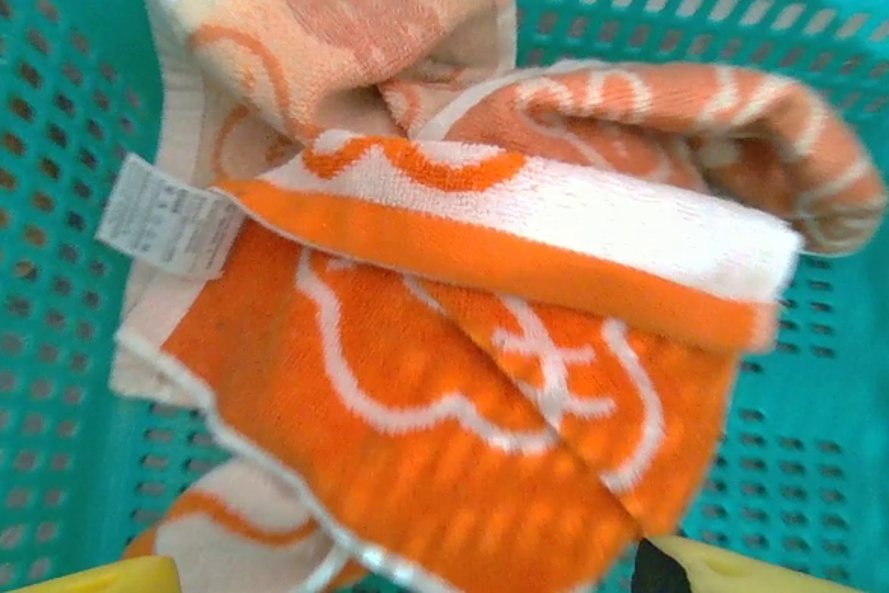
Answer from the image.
> As pictured, are the gripper fingers to the right or the left of the teal basket at (47, 469)?
right
> For lining up with the towel at (481, 316), which lateral direction is correct for the gripper?
right
> Answer up or down. In the frame, which way is the teal basket at (47, 469) from the towel at (481, 316)?
down
